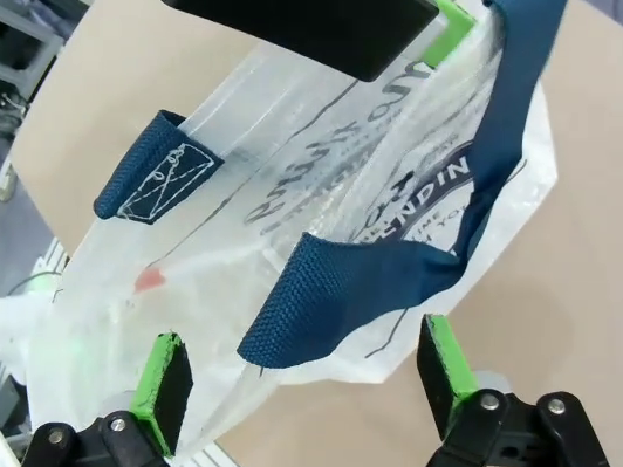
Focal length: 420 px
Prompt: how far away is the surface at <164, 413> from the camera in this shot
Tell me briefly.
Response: 10.5 cm, roughly.

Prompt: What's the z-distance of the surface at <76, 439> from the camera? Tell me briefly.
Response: Somewhere near 8.2 cm.

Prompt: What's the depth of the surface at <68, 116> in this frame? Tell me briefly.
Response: Roughly 57.0 cm.

